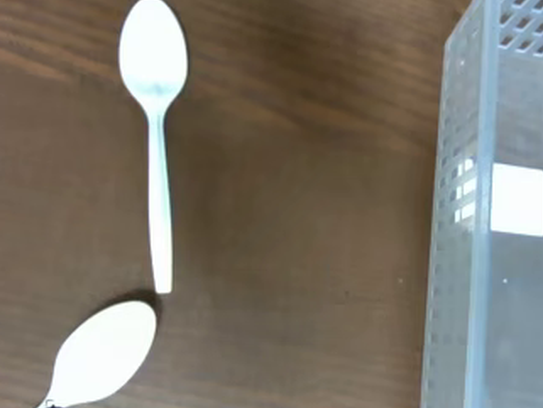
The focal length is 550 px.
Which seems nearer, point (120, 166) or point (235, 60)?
point (120, 166)

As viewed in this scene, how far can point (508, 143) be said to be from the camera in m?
0.356

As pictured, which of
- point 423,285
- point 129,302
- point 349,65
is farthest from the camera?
point 349,65

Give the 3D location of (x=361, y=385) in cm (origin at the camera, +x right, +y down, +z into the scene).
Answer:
(5.3, 10.7, 31.5)

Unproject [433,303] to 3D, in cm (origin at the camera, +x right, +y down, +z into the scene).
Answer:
(9.6, 5.9, 31.4)

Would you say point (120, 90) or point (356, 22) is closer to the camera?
point (120, 90)

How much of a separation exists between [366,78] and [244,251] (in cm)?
13.7

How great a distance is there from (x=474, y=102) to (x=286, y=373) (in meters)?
0.183

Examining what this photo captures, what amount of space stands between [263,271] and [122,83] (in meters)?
0.137

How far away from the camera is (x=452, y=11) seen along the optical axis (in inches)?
14.86

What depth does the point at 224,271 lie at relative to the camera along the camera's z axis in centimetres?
32.1

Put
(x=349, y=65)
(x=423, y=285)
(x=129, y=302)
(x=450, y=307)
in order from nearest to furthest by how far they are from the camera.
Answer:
(x=450, y=307) → (x=129, y=302) → (x=423, y=285) → (x=349, y=65)

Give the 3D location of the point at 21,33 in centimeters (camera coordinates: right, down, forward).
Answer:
(-14.1, -9.6, 33.7)

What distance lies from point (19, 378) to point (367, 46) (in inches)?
11.15

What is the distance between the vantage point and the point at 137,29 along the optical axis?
34.1 cm

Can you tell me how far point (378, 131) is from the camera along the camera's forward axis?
0.351 meters

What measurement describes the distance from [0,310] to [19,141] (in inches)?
3.67

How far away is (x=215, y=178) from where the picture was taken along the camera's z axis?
33.2cm

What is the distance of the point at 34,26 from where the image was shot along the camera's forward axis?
0.339 m

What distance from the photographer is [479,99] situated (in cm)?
27.0

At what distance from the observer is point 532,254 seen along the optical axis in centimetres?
34.2

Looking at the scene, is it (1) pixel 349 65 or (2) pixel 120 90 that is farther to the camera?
(1) pixel 349 65

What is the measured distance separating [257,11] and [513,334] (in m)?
0.261
